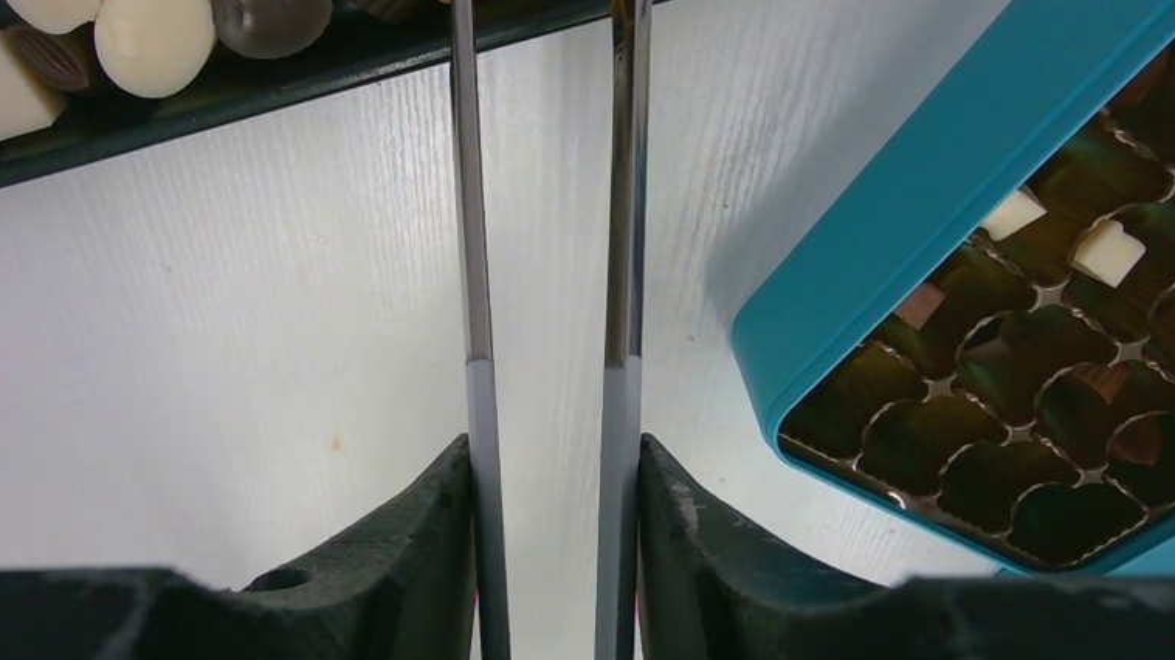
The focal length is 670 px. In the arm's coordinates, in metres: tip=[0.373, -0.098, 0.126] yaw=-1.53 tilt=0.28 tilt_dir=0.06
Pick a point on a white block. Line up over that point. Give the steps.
White block: at (5, 104)
Spot straight below the gripper: (559, 232)
Offset right in the picture ≈ -0.165 m
Offset up in the picture ≈ 0.052 m
Picture right, in the arm's axes = (cos(yaw), sin(yaw)) = (cos(-1.53), sin(-1.53)) = (0.041, -0.999)
Picture up, in the arm's axes = (-sin(yaw), cos(yaw)) = (0.999, 0.041)
Move = offset right × picture right + offset up × picture up = -0.165 × (0.041, -0.999) + 0.052 × (0.999, 0.041) = (0.045, 0.167) m
New position = tip + move = (0.373, -0.098) + (0.045, 0.167) = (0.418, 0.069) m
Length of the move = √(0.045² + 0.167²) = 0.173 m
Already lined up (within 0.02 m)? 0.173 ≥ 0.02, so no
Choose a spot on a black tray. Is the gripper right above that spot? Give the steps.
Black tray: at (365, 50)
Spot straight below the gripper: (559, 232)
Offset right in the picture ≈ -0.054 m
Offset up in the picture ≈ 0.066 m
Picture right, in the arm's axes = (cos(yaw), sin(yaw)) = (cos(-1.53), sin(-1.53)) = (0.041, -0.999)
Picture up, in the arm's axes = (-sin(yaw), cos(yaw)) = (0.999, 0.041)
Move = offset right × picture right + offset up × picture up = -0.054 × (0.041, -0.999) + 0.066 × (0.999, 0.041) = (0.064, 0.057) m
New position = tip + move = (0.373, -0.098) + (0.064, 0.057) = (0.437, -0.041) m
Length of the move = √(0.064² + 0.057²) = 0.086 m
Lined up (within 0.02 m)? 0.086 ≥ 0.02, so no
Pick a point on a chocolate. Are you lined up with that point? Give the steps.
Chocolate: at (268, 19)
Spot straight below the gripper: (559, 232)
Offset right in the picture ≈ -0.079 m
Offset up in the picture ≈ 0.074 m
Picture right, in the arm's axes = (cos(yaw), sin(yaw)) = (cos(-1.53), sin(-1.53)) = (0.041, -0.999)
Picture up, in the arm's axes = (-sin(yaw), cos(yaw)) = (0.999, 0.041)
Move = offset right × picture right + offset up × picture up = -0.079 × (0.041, -0.999) + 0.074 × (0.999, 0.041) = (0.071, 0.082) m
New position = tip + move = (0.373, -0.098) + (0.071, 0.082) = (0.444, -0.016) m
Length of the move = √(0.071² + 0.082²) = 0.108 m
Lined up (within 0.02 m)? 0.108 ≥ 0.02, so no
